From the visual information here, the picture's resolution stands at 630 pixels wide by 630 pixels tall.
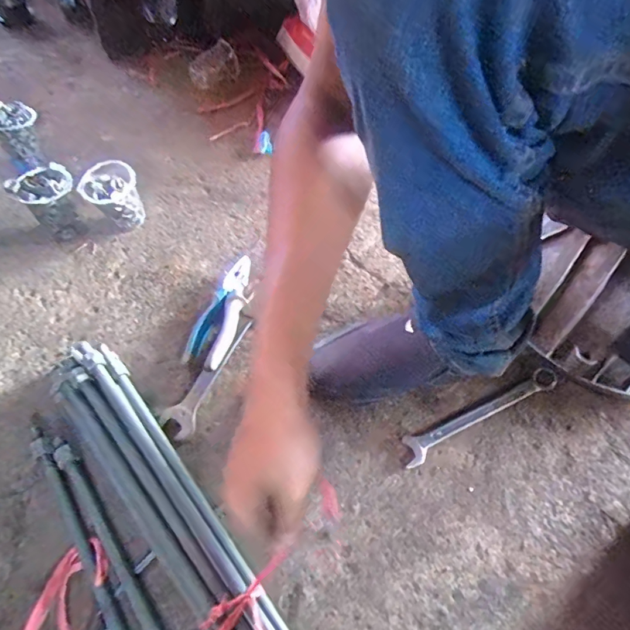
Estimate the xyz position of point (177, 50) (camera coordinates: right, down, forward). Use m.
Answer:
(-0.288, -0.553, 0.933)

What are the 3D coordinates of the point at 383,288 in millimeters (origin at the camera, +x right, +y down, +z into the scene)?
(96, -37, 624)

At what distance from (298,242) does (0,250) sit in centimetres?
52.6

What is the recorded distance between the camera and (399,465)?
486 mm

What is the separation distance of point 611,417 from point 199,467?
1.574ft

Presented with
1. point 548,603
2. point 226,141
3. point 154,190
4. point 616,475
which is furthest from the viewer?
point 226,141

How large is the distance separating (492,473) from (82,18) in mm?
1243

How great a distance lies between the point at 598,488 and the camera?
48.5cm

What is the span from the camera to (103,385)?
486 mm

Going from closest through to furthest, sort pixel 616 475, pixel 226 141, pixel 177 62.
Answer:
1. pixel 616 475
2. pixel 226 141
3. pixel 177 62

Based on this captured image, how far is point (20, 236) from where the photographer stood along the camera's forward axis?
25.36 inches

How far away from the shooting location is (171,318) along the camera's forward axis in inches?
23.15

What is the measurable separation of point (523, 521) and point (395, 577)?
0.484 ft

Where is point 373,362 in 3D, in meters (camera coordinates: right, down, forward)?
(0.066, 0.053, 0.507)

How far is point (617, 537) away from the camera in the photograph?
0.46 m

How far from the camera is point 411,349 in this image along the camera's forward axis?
50.0 centimetres

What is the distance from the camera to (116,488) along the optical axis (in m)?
0.46

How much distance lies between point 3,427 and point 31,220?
12.01 inches

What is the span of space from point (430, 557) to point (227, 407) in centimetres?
26.3

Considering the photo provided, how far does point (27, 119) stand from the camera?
2.285 ft

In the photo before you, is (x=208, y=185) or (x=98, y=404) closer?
(x=98, y=404)

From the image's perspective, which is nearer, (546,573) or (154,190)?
(546,573)

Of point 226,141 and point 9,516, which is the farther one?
point 226,141
